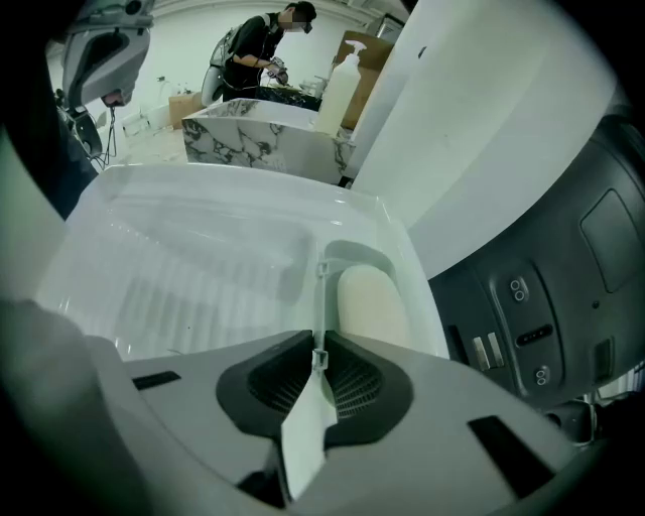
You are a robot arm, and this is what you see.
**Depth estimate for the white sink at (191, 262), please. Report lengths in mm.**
approximately 130mm

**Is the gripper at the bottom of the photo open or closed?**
It looks nearly closed, with a thin white item between its two black fingertips.

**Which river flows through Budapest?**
The Danube

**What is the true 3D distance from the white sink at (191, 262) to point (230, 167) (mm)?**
approximately 118mm

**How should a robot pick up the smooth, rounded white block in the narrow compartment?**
Gently, gripping its long sides

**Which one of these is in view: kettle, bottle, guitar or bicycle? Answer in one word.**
Bottle

